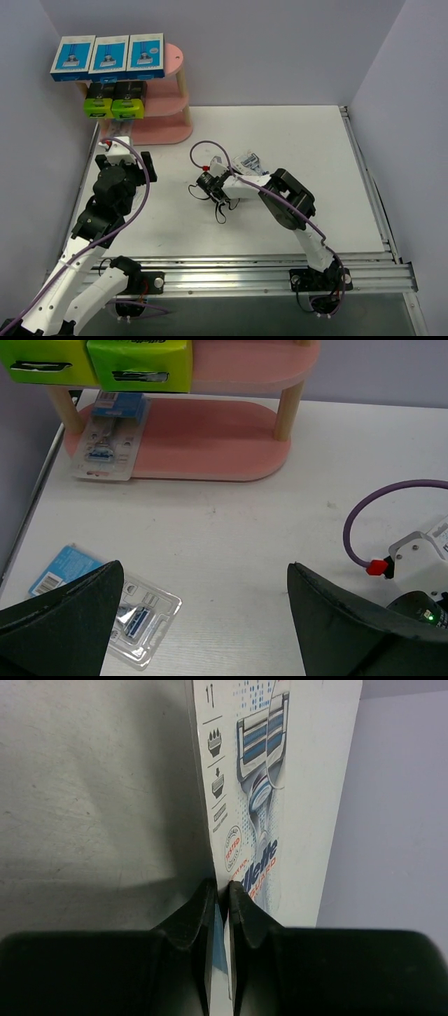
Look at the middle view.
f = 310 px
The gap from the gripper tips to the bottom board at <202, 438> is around forty-two centimetres.
